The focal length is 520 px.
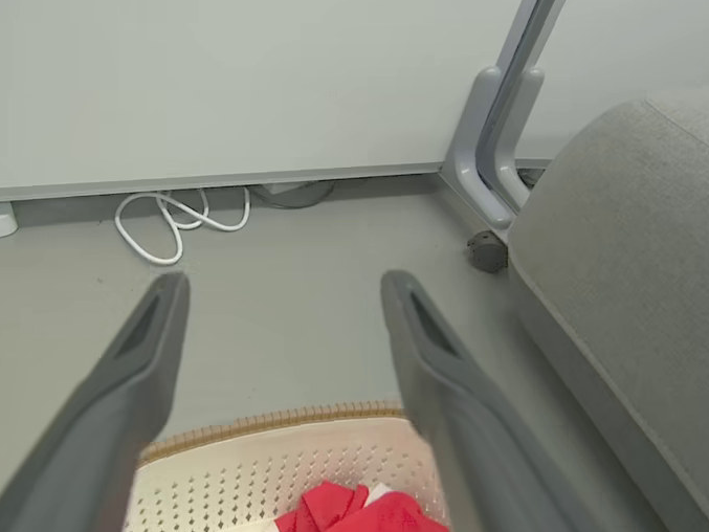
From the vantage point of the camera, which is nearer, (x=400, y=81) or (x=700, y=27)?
(x=400, y=81)

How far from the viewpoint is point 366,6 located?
612mm

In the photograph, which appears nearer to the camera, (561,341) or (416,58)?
(561,341)

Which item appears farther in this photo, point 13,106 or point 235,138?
point 235,138

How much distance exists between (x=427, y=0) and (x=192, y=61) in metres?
0.30

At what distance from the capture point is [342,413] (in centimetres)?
39.5

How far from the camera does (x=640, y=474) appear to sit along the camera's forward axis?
511mm

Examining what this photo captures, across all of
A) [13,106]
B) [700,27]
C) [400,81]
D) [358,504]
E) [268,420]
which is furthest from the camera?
[700,27]

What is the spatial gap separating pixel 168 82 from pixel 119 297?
270mm

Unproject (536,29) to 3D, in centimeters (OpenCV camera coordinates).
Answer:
(25.6, -33.2, 73.0)

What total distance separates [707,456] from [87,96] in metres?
0.69

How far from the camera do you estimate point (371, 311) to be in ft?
2.24

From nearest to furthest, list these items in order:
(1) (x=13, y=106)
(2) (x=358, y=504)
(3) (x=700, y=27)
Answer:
(2) (x=358, y=504) → (1) (x=13, y=106) → (3) (x=700, y=27)

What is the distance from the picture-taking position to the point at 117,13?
0.51m

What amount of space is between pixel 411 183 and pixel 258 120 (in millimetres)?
346

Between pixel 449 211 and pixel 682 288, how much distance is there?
0.47m

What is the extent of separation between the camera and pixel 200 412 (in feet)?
1.73

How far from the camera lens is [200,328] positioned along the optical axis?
0.60 meters

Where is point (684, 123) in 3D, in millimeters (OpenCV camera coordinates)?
(293, -128, 473)

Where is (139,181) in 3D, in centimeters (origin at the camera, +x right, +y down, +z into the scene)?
(-28.7, -11.4, 66.0)

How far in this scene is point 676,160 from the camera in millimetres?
457

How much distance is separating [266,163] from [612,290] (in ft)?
1.50

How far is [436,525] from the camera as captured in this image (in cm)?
41.9
